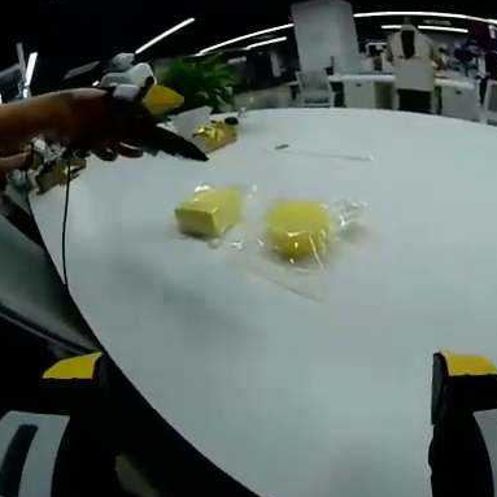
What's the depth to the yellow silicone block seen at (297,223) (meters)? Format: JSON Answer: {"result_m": 0.318}
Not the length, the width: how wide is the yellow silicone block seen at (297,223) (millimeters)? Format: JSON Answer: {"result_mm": 72}
